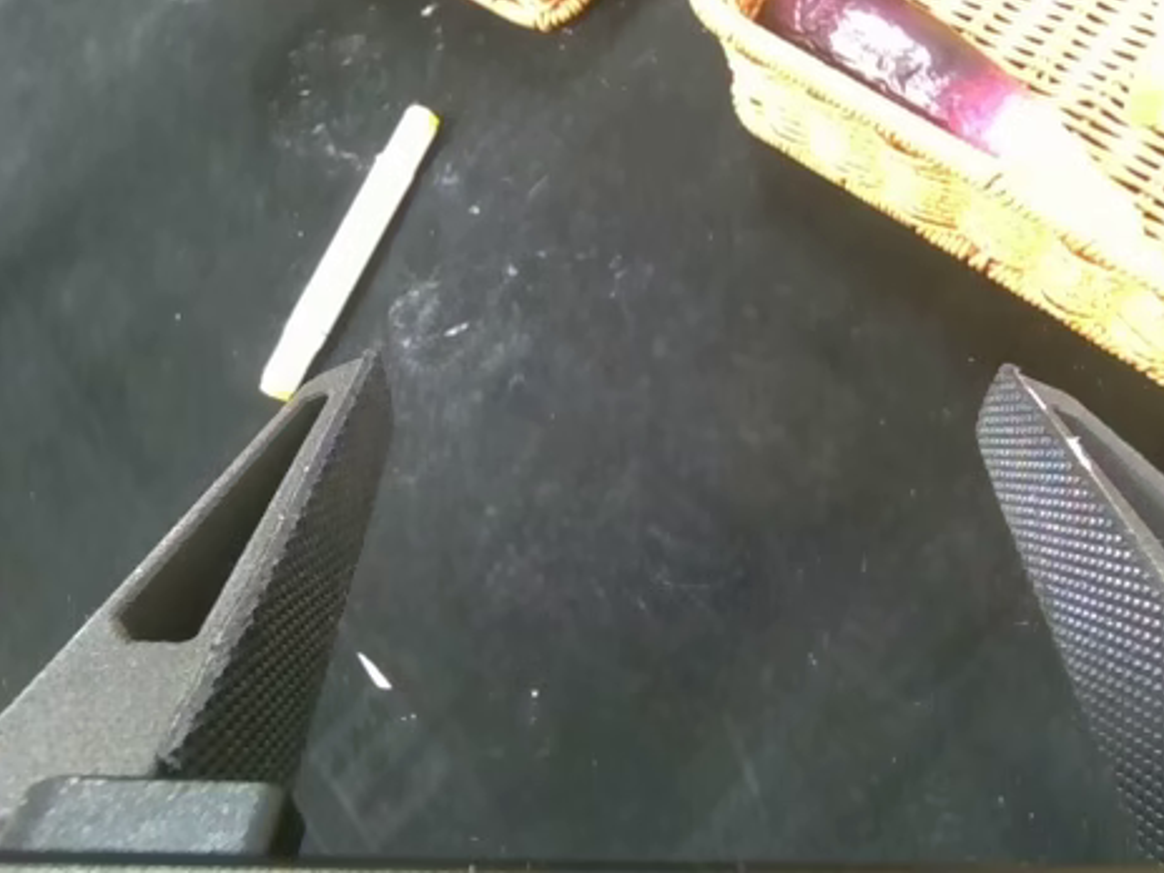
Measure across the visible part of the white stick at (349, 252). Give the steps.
Real size: about 15.5 cm
Opposite edges: (271, 396), (426, 112)
Size in the image = sqrt((426 - 271)^2 + (396 - 112)^2) = 324 px
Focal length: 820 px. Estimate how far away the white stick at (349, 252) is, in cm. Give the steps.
Depth = focal length * real size / size in the image = 820 * 15.5 / 324 = 39.2 cm
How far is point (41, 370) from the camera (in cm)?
45.8
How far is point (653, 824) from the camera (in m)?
0.285
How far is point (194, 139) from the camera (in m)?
0.458
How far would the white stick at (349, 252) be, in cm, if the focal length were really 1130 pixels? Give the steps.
Depth = focal length * real size / size in the image = 1130 * 15.5 / 324 = 54.1 cm
